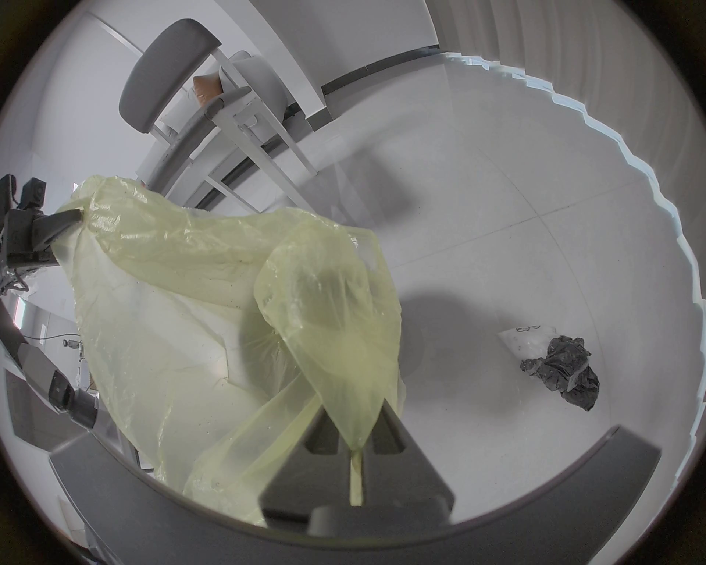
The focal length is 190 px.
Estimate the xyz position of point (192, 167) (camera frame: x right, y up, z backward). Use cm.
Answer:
(-102.9, 74.1, -87.5)

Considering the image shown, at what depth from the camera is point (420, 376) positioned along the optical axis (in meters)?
0.341

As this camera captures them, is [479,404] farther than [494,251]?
No

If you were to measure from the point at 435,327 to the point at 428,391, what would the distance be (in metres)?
0.129

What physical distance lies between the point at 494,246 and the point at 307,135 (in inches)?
46.08

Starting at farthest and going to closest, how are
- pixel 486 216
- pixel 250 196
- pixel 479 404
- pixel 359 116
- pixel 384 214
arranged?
pixel 250 196 > pixel 359 116 > pixel 384 214 > pixel 486 216 > pixel 479 404

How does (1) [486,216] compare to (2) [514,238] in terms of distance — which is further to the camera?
(1) [486,216]

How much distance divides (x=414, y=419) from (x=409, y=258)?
34.9 centimetres

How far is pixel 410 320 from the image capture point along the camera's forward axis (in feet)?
1.276

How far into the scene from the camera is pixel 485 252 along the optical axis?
0.363 m

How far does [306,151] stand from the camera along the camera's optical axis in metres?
0.869

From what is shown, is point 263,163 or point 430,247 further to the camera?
point 430,247

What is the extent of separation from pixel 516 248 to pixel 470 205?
0.154 metres

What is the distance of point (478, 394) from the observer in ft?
0.928

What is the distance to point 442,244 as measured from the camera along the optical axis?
0.413 m

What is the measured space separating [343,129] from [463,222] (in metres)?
0.820

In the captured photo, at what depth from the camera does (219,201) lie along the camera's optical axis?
1.233 m

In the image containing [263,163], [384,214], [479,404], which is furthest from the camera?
[384,214]

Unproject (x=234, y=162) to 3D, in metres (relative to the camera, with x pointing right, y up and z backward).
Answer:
(-0.746, 0.763, -0.961)

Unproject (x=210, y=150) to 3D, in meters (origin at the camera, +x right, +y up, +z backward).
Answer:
(-0.846, 0.791, -0.824)

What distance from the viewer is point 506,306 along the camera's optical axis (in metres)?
0.312

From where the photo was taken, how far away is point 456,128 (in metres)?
0.513

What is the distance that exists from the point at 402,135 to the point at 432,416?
876 millimetres
